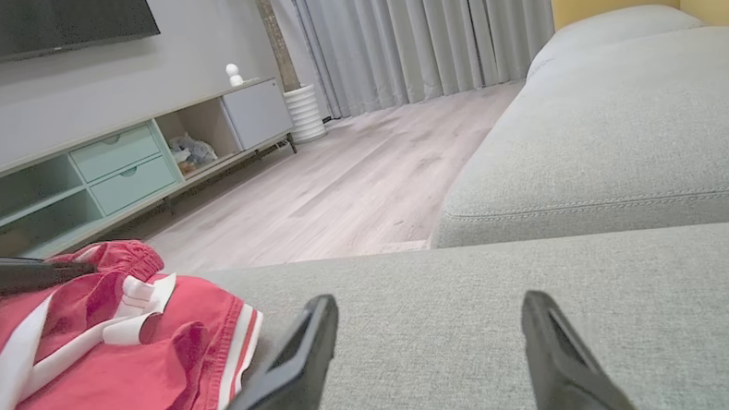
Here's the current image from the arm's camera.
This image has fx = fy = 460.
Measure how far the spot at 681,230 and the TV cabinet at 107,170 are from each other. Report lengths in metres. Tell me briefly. Close to 2.23 meters.
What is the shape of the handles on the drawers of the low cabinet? The drawer handles are semicircular.
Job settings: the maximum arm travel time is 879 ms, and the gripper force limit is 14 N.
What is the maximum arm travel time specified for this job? 879 ms
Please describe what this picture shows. The picture shows a living room viewed from a grey upholstered sofa, with a red and white garment at the lower left, gripper fingers in the foreground, and a low cabinet beneath a wall-mounted screen in the background.
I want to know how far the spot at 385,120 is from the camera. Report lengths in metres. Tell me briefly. Roughly 3.37 meters.
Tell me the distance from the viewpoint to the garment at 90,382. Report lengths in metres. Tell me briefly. Around 0.26 meters.
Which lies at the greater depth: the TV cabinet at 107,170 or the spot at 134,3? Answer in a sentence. That would be the spot at 134,3.
